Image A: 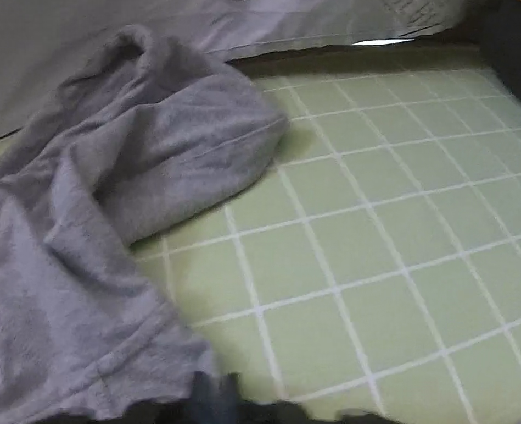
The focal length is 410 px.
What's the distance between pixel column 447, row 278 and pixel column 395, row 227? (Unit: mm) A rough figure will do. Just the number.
35
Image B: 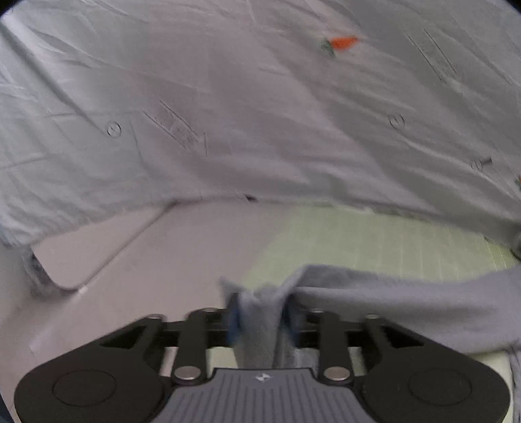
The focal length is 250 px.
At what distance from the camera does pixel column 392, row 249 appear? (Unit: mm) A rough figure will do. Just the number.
373
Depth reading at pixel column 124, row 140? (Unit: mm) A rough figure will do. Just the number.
427
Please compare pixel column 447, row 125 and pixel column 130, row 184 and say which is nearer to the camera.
pixel column 447, row 125
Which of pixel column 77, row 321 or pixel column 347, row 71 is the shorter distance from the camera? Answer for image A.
pixel column 77, row 321
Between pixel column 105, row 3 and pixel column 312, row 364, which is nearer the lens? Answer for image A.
pixel column 312, row 364
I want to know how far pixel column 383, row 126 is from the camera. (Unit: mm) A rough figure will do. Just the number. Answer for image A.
241
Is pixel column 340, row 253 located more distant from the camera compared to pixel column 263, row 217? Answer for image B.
No
